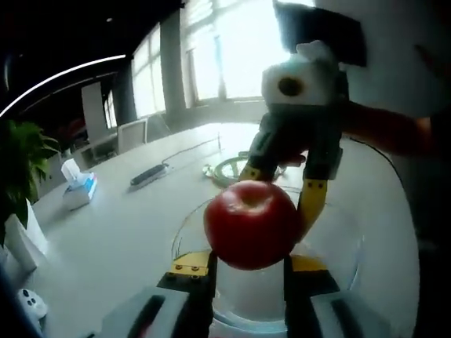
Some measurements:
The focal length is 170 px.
### how wide would u say the red tomato at [252, 223] is
A. 0.063 metres B. 0.119 metres
A. 0.063 metres

### i need the depth for the red tomato at [252, 223]
A. 0.057 metres B. 0.095 metres
B. 0.095 metres

